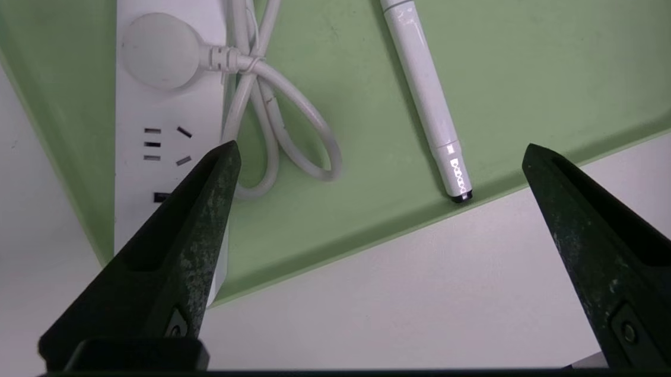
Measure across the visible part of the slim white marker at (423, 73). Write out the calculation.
Actual span ≈ 1.7 cm
Opposite edges: (406, 79), (435, 69)
Span in pixels = √((435 - 406)² + (79 - 69)²) = 31 px
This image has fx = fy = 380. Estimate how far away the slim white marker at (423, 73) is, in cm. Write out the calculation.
Distance = focal length · actual span / span in pixels = 380 · 1.7 / 31 = 20.8 cm
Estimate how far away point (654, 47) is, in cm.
24.2
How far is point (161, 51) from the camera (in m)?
0.159
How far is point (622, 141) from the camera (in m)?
0.248
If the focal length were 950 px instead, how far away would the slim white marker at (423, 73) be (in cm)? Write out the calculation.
Distance = focal length · actual span / span in pixels = 950 · 1.7 / 31 = 52.1 cm
